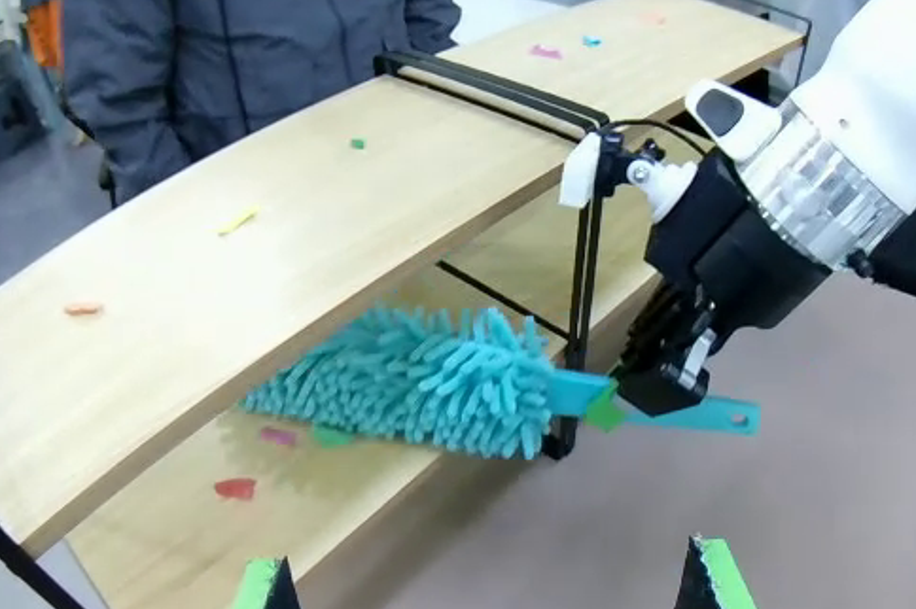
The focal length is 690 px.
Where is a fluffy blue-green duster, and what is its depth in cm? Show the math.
Position in the image: (419, 379)
Edge pixels: (391, 438), (413, 313)
Size in pixels = √((413 − 391)² + (438 − 313)²) = 127 px
Actual size ≈ 8.8 cm
Depth = focal length × actual size / size in pixels = 690 × 8.8 / 127 = 47.8 cm
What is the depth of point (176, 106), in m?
0.726
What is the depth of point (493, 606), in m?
0.577
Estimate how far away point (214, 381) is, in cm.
29.1
